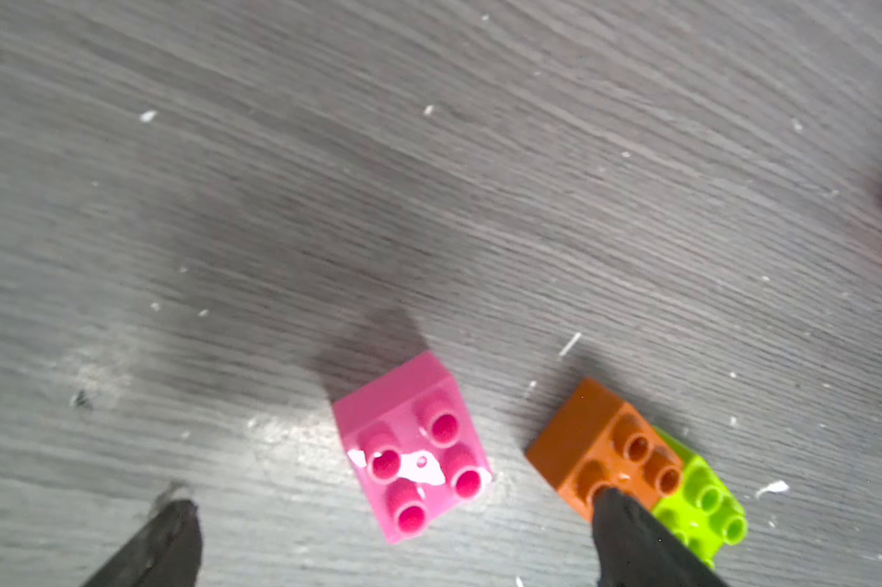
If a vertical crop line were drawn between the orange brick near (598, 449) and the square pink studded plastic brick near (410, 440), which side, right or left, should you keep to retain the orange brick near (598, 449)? right
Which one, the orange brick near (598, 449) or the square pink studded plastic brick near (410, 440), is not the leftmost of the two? the orange brick
